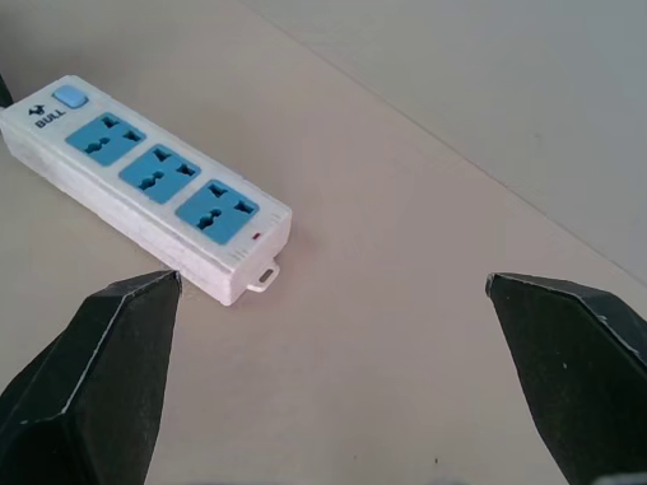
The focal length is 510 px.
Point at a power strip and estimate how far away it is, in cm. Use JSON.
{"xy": [195, 214], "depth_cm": 26.2}
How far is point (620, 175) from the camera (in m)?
0.380
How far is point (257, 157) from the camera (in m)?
0.340
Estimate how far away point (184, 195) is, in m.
0.267
